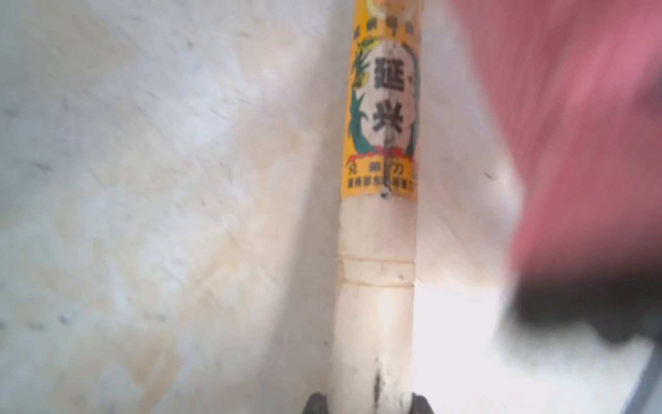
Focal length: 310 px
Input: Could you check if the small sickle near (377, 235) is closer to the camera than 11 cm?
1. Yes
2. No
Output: 1.
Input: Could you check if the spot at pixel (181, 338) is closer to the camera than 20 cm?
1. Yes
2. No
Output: 1.
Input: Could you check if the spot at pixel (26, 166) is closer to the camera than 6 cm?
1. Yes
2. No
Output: 2.
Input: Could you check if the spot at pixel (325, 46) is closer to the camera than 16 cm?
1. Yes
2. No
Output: 1.
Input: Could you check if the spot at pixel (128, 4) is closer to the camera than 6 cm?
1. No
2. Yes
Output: 1.
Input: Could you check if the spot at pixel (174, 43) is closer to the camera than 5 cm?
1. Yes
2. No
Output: 2.
